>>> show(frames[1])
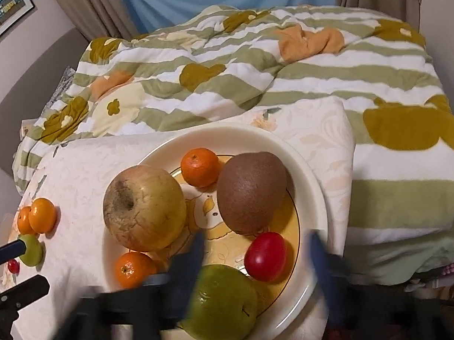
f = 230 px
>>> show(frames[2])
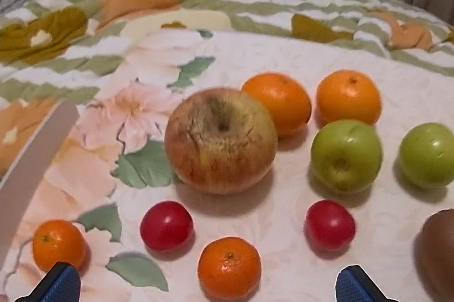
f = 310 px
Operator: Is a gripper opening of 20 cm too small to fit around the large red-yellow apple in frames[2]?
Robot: No
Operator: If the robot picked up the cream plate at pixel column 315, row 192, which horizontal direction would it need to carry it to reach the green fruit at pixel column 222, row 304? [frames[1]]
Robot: left
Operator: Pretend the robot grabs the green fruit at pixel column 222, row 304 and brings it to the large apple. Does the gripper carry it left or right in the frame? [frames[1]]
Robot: left
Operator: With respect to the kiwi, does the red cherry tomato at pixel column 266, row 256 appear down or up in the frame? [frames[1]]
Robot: down
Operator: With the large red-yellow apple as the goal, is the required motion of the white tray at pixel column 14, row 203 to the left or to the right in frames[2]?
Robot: right
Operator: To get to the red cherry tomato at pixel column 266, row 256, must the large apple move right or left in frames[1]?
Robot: right
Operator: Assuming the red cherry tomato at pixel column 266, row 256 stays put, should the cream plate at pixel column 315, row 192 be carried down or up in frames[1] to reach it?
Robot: down
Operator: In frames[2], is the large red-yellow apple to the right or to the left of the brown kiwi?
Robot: left
